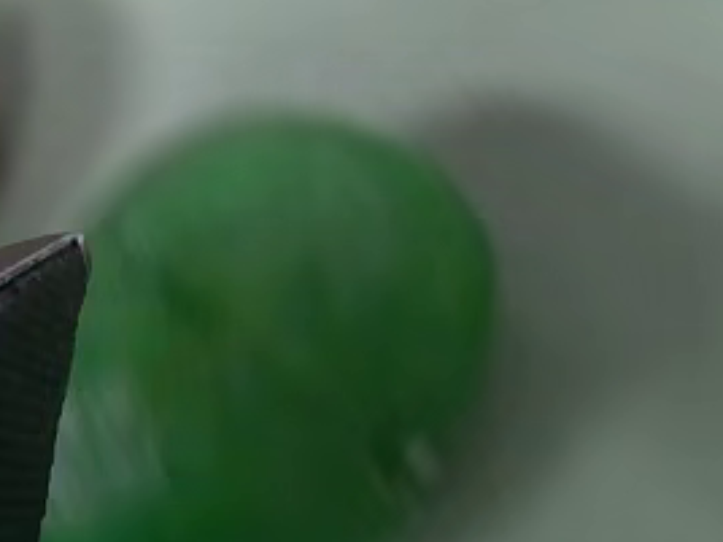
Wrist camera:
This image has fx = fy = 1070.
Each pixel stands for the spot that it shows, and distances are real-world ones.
the point at x=357, y=327 distance from the point at x=174, y=440	23 millimetres
depth of the point at x=1, y=527	80 millimetres
the point at x=174, y=440 depth from viewpoint	116 millimetres
direct distance the point at x=1, y=527–the point at x=443, y=362	57 millimetres
Euclidean distance the point at x=236, y=219 to the point at x=195, y=152	13 millimetres
depth to the point at x=357, y=327	120 millimetres
the point at x=446, y=335 distance from lens	123 millimetres
